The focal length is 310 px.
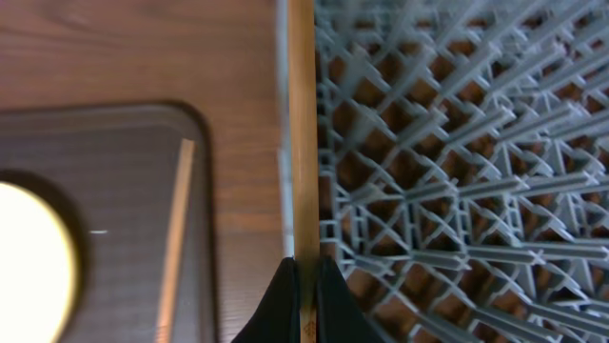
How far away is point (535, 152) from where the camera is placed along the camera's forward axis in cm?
29.9

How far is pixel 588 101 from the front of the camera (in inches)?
12.44

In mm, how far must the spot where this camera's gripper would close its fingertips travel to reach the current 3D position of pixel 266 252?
199

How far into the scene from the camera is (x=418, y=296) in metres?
0.28

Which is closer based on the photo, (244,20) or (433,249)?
(433,249)

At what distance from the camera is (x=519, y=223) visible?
284mm

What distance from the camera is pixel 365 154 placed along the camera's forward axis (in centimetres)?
30.4

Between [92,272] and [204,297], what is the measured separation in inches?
3.99

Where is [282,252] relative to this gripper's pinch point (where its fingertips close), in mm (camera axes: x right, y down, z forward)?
(-18, 41, 193)

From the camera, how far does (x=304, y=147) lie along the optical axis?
0.290ft

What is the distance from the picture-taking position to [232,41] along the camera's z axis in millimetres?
328

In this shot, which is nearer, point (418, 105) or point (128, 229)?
point (128, 229)

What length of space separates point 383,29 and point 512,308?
0.29 metres

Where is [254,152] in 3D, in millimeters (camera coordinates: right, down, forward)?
(-46, -17, 305)

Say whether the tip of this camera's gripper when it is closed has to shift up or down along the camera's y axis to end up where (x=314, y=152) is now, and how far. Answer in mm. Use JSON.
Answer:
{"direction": "up", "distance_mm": 40}

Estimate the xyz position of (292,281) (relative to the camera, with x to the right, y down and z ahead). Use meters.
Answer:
(-0.002, 0.027, 0.076)

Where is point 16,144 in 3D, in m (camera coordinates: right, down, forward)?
(-0.271, -0.024, 0.291)

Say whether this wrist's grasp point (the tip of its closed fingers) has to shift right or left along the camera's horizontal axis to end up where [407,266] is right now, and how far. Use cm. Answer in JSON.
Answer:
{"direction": "right", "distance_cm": 9.6}

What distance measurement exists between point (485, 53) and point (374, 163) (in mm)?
142

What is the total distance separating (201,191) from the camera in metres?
0.29

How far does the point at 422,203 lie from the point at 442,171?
3.7cm

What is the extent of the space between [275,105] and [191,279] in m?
0.18

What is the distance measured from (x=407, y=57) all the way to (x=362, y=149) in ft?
0.35

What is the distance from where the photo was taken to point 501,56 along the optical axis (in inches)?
12.47

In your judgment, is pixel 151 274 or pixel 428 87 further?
pixel 428 87
